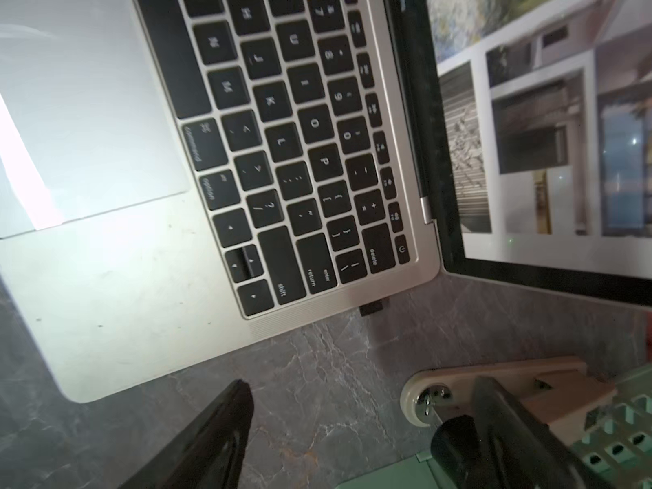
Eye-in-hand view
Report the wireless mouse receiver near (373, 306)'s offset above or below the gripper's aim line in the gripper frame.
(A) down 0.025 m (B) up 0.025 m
(A) down 0.025 m

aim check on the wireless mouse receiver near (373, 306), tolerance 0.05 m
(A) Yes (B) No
(A) Yes

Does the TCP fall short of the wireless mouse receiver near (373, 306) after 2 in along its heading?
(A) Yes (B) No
(A) Yes

